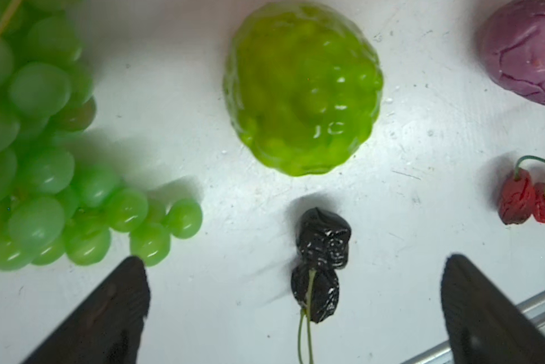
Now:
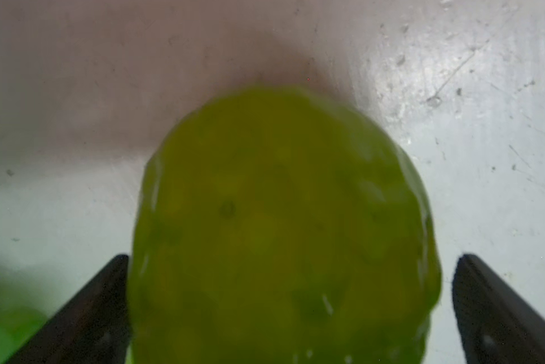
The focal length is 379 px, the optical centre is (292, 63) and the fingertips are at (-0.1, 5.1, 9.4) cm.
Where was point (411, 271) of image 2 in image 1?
[371, 88]
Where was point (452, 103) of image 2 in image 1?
[388, 40]
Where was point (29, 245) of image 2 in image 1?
[128, 120]
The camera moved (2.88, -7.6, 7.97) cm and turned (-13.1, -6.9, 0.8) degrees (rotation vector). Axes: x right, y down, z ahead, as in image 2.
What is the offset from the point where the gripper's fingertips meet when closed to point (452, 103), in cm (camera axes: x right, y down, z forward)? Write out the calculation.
In image 1: (388, 40)
Lens distortion: small
Without the rotation = (388, 40) rotated by (13.1, 6.9, -0.8) degrees = (443, -55)
Shift in y = -55 − 103 = -158 px
Pixels from centre = -55 − 63 = -118 px
Depth = (focal length × move down − pixels from centre × move ahead) ÷ shift = (379 × (-7.6) − (-118) × 7.97) ÷ (-158) = (-2880.4 − (-940.46)) ÷ (-158) = -1939.94 ÷ (-158) = 12.3 cm
Right of the camera = (x − centre x) × depth ÷ focal length = (452 − 292) × 12.3 ÷ 379 = 5.2 cm
Down from the camera = (y − centre y) × depth ÷ focal length = (103 − 63) × 12.3 ÷ 379 = 1.3 cm
Offset = (right, down, depth) − fingertips = (5.2, 1.3, 12.3) − (-0.1, 5.1, 9.4) = (5.3, -3.8, 2.9) cm
Between the fingers? no
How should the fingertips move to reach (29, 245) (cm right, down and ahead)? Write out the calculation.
In image 1: (128, 120)
Lens distortion: small
Without the rotation = (128, 120) rotated by (13.1, 6.9, -0.8) degrees = (181, 34)
Shift in y = 34 − 245 = -211 px
Pixels from centre = 34 − 63 = -29 px
Depth = (focal length × move down − pixels from centre × move ahead) ÷ shift = (379 × (-7.6) − (-29) × 7.97) ÷ (-211) = (-2880.4 − (-231.13)) ÷ (-211) = -2649.27 ÷ (-211) = 12.6 cm
Right of the camera ≈ -8.8 cm
Down from the camera ≈ 5.6 cm
Offset = (right, down, depth) − fingertips = (-8.8, 5.6, 12.6) − (-0.1, 5.1, 9.4) = (-8.7, 0.5, 3.2) cm
Between the fingers? no
